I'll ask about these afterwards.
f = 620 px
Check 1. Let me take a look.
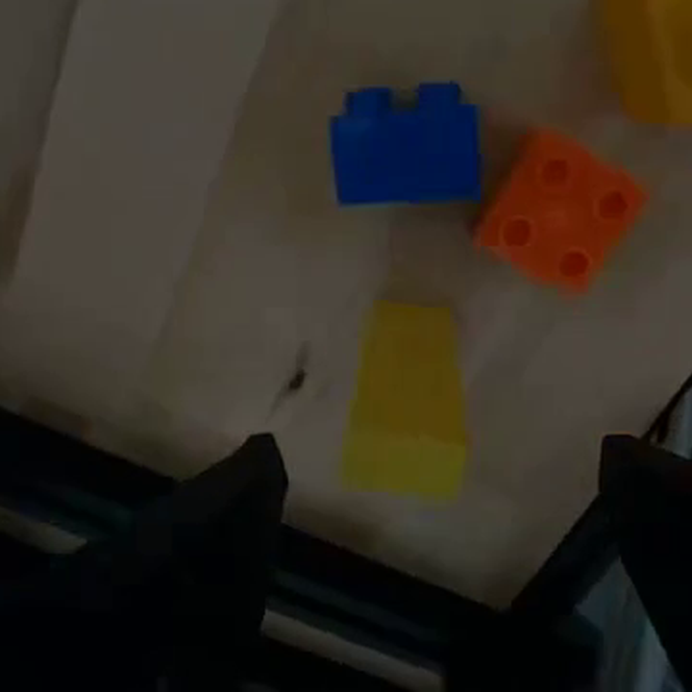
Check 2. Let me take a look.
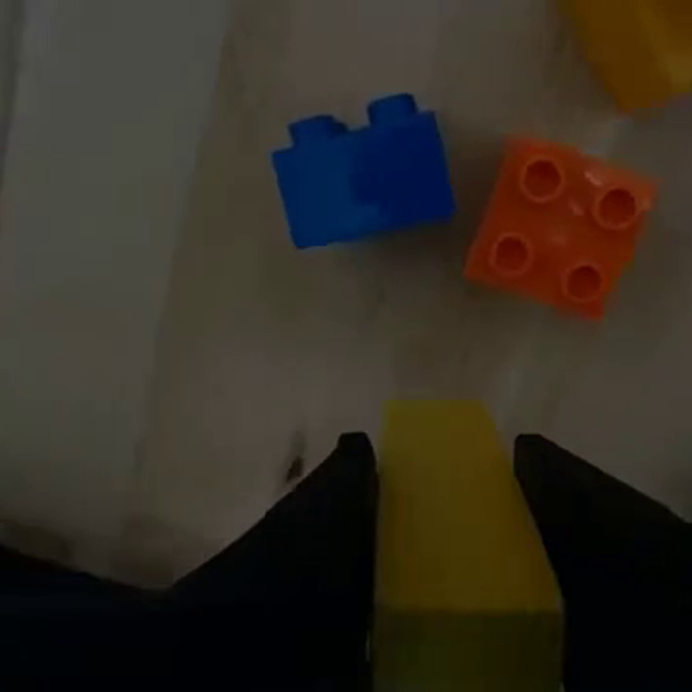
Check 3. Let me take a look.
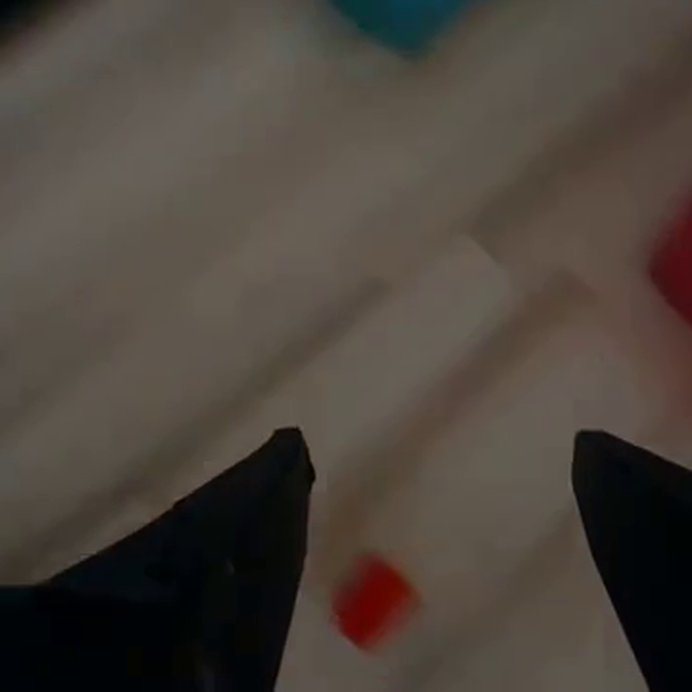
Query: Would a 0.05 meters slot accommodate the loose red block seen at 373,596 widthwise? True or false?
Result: true
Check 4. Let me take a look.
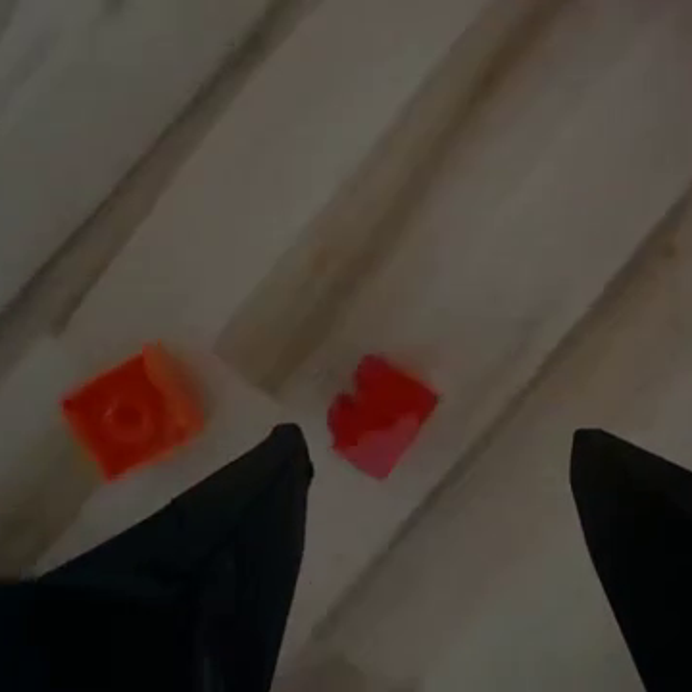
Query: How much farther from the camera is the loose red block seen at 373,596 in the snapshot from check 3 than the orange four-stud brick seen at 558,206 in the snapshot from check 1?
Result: 0.127 meters
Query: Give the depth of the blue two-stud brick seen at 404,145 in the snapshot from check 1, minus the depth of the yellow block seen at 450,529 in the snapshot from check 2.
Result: 0.045 meters
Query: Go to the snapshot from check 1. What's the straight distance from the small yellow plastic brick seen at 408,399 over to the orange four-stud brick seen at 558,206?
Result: about 0.058 meters
